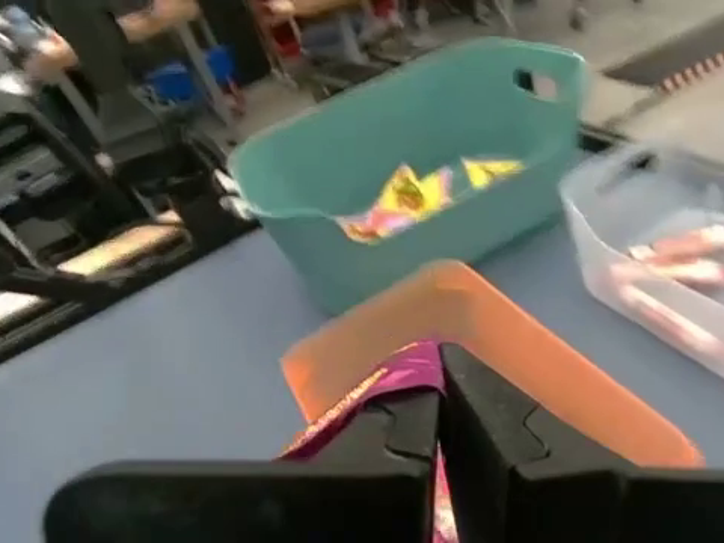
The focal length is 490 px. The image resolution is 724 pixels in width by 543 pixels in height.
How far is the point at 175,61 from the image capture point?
3207 millimetres

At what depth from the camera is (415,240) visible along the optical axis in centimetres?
34.4

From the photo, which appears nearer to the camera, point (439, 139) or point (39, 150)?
point (39, 150)

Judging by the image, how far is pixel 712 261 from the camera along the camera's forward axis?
0.302 m

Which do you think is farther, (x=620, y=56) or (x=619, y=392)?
(x=620, y=56)

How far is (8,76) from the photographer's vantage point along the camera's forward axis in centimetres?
214.1

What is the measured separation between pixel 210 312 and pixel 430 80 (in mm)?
305

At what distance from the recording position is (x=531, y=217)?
0.386 meters

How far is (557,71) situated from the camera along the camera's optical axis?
1.251 ft

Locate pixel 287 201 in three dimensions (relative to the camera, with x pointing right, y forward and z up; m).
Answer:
(-0.067, 0.457, 0.064)

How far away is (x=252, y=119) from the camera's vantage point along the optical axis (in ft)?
10.327

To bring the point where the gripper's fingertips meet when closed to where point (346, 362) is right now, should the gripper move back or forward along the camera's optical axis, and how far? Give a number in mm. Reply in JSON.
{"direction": "forward", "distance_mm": 196}

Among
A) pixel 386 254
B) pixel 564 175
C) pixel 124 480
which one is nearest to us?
pixel 124 480

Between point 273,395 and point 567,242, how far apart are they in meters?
0.255

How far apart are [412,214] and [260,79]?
353.5 cm

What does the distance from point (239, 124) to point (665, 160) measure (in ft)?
10.250

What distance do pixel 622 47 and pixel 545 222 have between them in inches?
114.16

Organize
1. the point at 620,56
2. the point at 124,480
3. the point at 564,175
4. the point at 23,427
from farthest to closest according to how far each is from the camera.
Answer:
the point at 620,56
the point at 23,427
the point at 564,175
the point at 124,480

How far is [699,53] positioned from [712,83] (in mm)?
321

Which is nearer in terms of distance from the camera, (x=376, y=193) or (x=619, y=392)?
(x=619, y=392)

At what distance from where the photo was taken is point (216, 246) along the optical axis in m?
0.561

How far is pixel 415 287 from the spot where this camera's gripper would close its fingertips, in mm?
199

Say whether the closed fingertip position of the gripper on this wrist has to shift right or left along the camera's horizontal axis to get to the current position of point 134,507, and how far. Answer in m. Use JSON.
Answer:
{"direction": "left", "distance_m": 0.035}

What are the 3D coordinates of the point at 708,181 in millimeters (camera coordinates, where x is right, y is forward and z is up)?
(256, 345, 67)

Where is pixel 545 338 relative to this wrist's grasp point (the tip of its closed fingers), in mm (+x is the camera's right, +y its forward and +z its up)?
(73, 131, -15)

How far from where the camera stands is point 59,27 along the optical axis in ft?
1.442

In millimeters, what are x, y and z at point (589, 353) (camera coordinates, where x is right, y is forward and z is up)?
(143, 300, -52)
